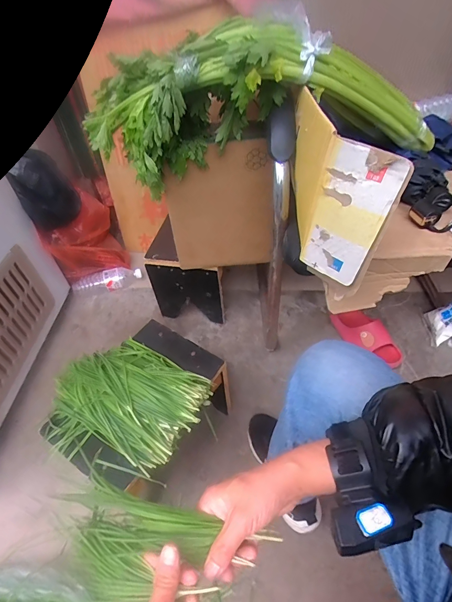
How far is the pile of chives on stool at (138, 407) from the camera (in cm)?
59.9
